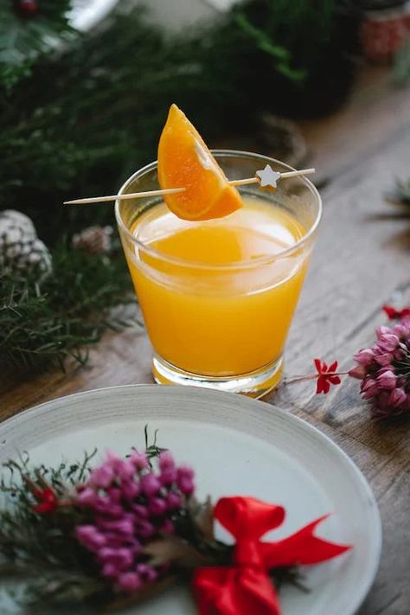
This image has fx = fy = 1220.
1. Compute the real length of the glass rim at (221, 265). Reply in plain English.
close to 0.081 m
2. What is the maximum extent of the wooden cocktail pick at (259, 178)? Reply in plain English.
About 0.106 m, I think.
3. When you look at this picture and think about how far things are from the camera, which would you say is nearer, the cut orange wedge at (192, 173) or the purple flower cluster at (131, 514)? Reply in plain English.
Looks like the purple flower cluster.
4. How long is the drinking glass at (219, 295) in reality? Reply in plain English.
It measures roughly 0.100 m.
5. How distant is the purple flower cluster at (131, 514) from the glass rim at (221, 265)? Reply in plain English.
Roughly 0.108 m in a straight line.
